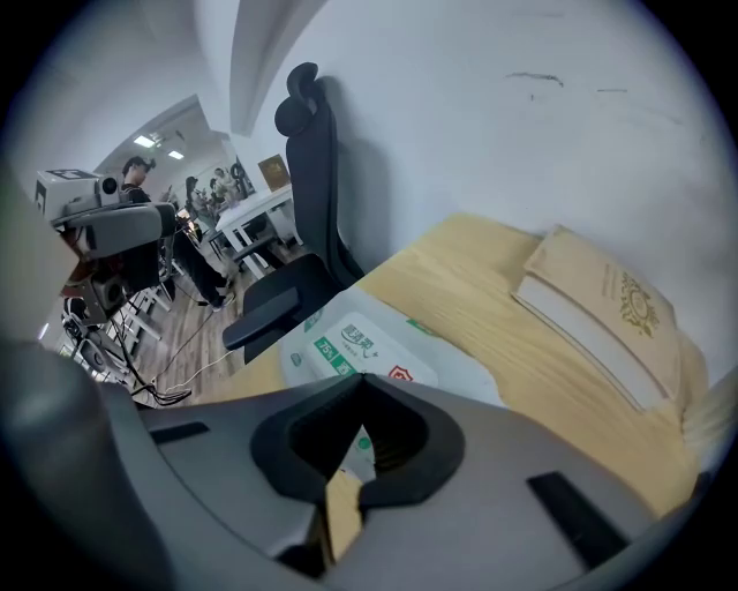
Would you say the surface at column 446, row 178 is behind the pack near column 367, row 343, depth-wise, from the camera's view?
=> Yes
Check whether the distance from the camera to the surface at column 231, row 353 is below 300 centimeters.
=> Yes
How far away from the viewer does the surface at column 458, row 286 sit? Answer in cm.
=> 21.0 centimeters
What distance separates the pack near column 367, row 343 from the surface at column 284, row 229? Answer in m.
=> 2.355 meters
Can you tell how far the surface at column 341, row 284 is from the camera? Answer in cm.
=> 58.2 centimeters
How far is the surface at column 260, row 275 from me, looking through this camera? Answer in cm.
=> 121.2 centimeters
